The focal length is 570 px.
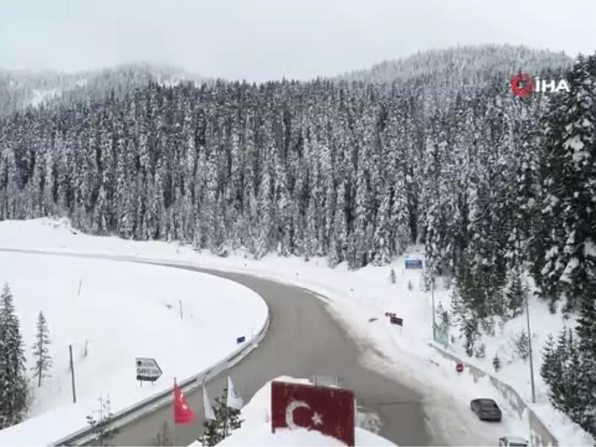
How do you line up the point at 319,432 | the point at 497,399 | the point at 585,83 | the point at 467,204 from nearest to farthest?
the point at 319,432, the point at 497,399, the point at 585,83, the point at 467,204

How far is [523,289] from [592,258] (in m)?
4.22

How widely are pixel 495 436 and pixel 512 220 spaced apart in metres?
26.0

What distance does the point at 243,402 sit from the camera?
3100cm

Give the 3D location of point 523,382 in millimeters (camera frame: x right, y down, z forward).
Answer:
(11562, 8174, 29843)

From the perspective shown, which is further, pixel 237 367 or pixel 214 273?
pixel 214 273

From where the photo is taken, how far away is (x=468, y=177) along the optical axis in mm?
73720

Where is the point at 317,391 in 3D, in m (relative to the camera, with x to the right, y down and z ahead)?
(0.42, 3.69, 12.47)

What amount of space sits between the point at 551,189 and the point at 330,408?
29.5m

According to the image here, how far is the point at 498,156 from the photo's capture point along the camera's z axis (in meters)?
73.0

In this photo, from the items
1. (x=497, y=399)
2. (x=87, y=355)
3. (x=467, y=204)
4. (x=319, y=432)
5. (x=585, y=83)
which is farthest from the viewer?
(x=467, y=204)

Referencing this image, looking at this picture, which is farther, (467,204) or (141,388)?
(467,204)

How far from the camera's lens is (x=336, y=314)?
5308 centimetres

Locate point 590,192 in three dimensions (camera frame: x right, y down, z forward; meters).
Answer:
(16.65, -1.78, 33.35)

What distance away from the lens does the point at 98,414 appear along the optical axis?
1002 inches

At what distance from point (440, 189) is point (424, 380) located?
148 feet

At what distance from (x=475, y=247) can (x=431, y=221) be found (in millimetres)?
16205

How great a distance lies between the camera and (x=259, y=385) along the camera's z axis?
33.6 meters

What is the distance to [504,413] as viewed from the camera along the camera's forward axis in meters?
28.3

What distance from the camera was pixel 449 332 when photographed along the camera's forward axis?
41147 mm

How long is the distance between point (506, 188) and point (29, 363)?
44.5 metres

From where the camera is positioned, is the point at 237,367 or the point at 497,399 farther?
the point at 237,367

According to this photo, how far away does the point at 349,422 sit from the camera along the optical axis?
12.0 meters
